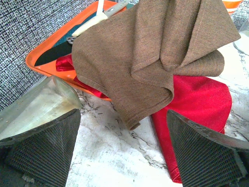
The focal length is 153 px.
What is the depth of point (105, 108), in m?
0.25
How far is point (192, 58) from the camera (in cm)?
20.8
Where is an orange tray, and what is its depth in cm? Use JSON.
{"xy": [48, 69], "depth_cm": 28.9}
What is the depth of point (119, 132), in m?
0.23
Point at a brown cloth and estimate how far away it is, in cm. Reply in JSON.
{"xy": [155, 50], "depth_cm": 22.9}
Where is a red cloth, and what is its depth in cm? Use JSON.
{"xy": [198, 101], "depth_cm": 22.7}
